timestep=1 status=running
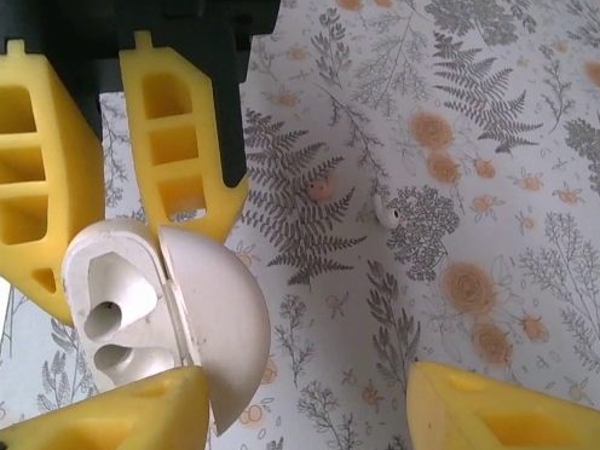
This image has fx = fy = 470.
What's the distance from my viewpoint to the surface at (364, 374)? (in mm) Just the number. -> 307
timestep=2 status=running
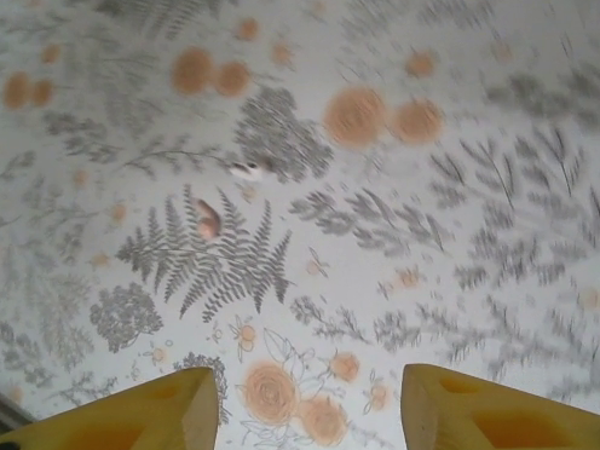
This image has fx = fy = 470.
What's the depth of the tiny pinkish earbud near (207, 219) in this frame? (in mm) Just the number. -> 357
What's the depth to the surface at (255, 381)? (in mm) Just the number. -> 329
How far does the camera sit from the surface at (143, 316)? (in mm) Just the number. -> 374
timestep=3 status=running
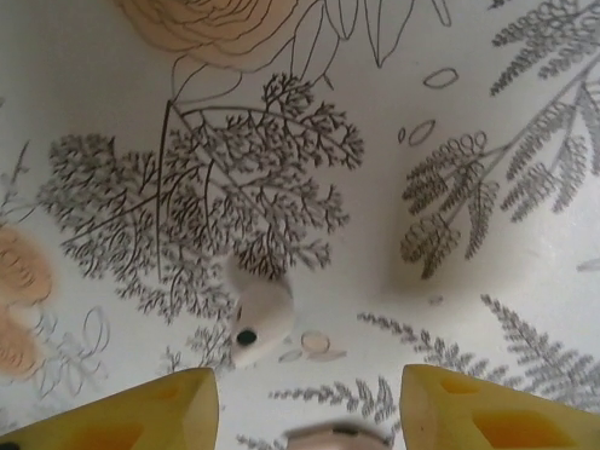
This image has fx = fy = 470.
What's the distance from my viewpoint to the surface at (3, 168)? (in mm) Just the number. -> 116
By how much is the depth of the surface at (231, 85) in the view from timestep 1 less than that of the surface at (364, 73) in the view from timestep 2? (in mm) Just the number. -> 205
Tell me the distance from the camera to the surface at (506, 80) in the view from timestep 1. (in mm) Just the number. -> 467
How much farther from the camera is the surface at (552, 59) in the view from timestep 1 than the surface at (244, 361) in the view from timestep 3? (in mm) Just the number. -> 374
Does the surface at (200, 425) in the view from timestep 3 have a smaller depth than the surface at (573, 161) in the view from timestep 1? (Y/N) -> Y
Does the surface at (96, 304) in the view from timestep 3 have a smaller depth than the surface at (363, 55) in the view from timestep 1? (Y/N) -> Y
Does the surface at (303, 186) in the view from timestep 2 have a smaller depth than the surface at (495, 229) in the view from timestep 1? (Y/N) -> Y
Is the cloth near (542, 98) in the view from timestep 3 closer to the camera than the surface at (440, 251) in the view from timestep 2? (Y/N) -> Y
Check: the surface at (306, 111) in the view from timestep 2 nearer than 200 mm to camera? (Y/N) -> N
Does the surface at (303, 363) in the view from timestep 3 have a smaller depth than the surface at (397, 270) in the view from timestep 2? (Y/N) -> Y
